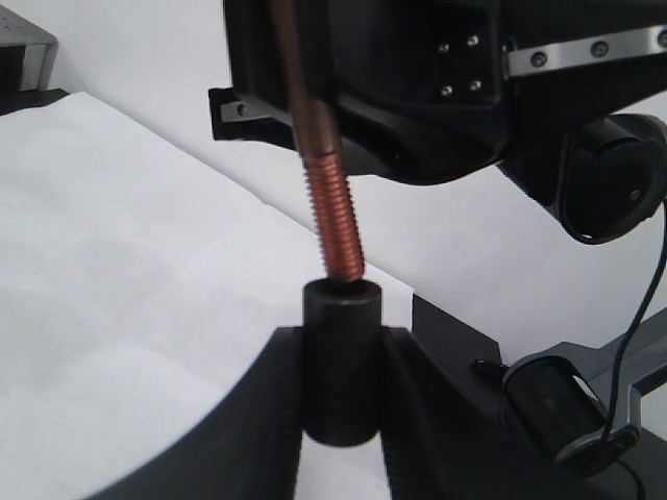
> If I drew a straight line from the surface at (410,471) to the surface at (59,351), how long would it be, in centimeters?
around 39.4 cm
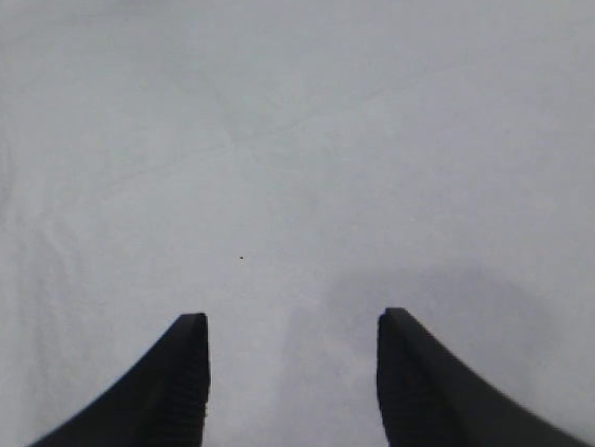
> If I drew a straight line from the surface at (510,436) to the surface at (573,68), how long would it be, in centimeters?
around 27.0 cm
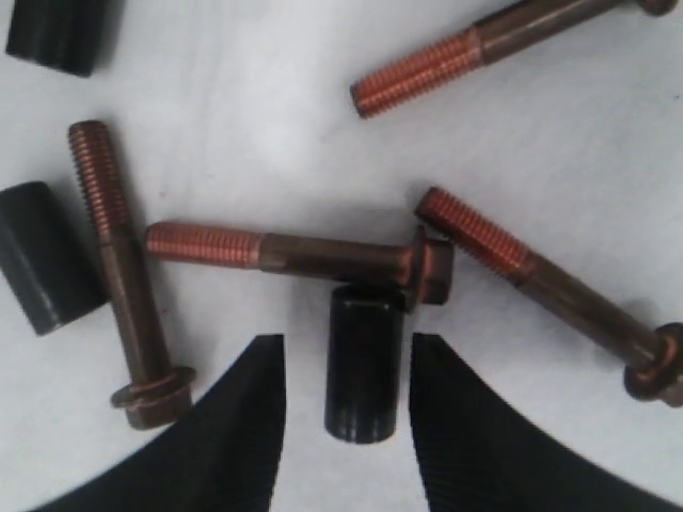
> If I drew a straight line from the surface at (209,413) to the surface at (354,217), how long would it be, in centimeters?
around 6.3 cm
